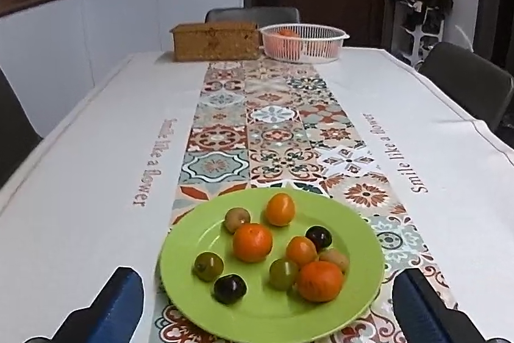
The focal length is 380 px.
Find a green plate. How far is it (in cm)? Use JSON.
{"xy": [266, 318], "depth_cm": 30.3}
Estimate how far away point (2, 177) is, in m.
0.882
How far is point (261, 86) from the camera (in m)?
0.846
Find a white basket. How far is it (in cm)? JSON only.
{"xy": [314, 43], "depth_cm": 100.0}
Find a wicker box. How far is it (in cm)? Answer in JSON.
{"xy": [196, 39], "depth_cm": 102.6}
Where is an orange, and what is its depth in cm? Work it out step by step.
Location: (253, 241)
Opposite edges: (232, 243), (272, 243)
Apparent size = 272 - 232 = 40 px
Physical size ≈ 3.9 cm
Distance from the camera = focal length · physical size / apparent size = 380 · 3.9 / 40 = 37.0 cm
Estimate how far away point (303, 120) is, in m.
0.679
